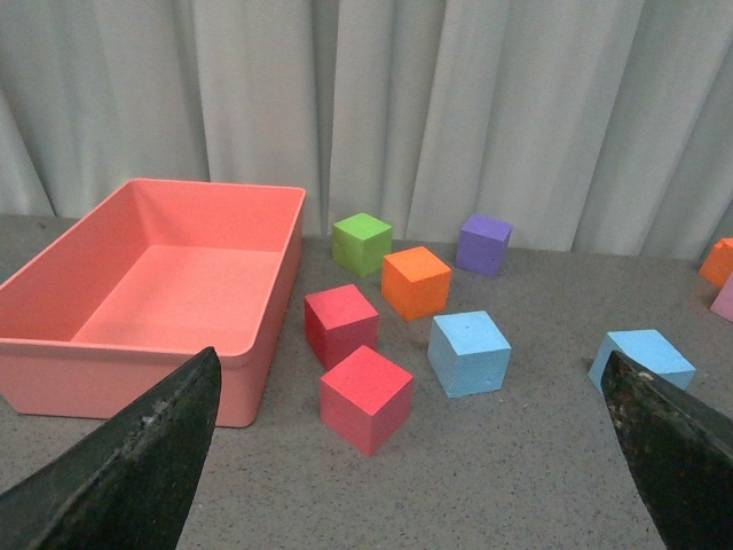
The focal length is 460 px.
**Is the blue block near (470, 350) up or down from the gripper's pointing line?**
down

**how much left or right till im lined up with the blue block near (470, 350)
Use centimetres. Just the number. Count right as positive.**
9.0

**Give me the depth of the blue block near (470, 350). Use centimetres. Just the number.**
43.6

